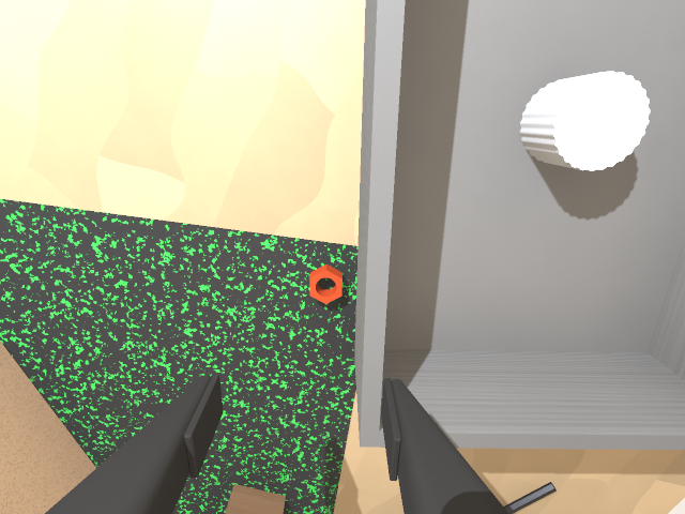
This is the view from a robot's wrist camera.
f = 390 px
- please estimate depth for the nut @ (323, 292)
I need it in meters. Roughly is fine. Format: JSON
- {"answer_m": 0.20}
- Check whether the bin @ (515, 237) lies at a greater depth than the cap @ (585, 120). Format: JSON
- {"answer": true}
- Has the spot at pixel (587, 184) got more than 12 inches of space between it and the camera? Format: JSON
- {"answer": false}
